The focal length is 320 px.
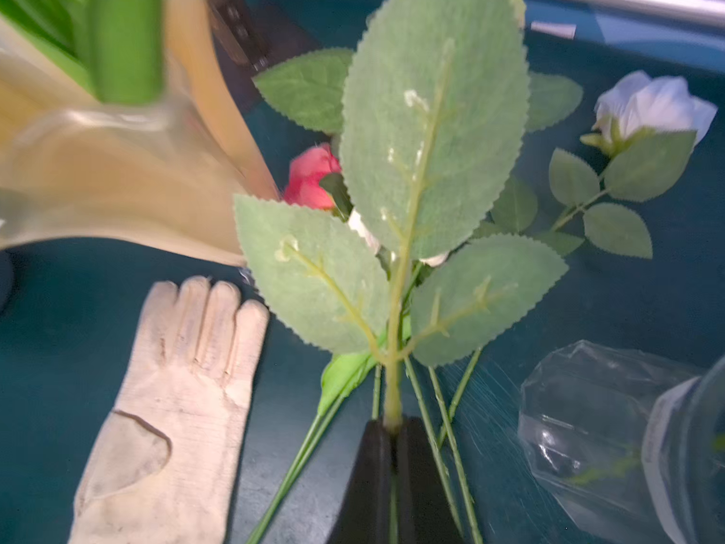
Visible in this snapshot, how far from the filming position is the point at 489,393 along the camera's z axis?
263 millimetres

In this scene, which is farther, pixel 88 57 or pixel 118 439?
pixel 118 439

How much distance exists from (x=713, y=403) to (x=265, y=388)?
0.958 feet

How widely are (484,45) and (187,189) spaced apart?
0.475ft

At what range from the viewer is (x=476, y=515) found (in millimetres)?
243

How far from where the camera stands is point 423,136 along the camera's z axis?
6.8 cm

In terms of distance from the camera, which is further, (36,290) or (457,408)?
(36,290)

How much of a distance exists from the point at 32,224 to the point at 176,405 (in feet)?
0.776

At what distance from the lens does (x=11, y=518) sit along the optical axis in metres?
0.318

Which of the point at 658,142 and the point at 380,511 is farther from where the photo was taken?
the point at 658,142

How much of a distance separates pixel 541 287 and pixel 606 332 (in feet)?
0.785

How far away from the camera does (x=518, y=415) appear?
25.5cm

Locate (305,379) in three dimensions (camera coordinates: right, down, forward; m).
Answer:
(-0.050, 0.089, 0.298)

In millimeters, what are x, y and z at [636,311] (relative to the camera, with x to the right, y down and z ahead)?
(229, 31, 257)

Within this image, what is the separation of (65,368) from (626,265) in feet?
1.803

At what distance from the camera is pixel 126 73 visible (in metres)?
0.103

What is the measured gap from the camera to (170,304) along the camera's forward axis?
33.5 cm

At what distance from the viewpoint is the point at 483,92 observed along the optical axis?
0.063 meters

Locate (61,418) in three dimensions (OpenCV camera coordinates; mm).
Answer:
(-293, 133, 336)

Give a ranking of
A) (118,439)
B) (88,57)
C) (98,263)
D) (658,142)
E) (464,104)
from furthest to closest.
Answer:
1. (98,263)
2. (118,439)
3. (658,142)
4. (88,57)
5. (464,104)

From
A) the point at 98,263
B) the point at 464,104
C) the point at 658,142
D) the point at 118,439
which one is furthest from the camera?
the point at 98,263

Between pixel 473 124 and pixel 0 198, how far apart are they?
0.486 ft

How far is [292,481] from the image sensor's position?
0.904 ft
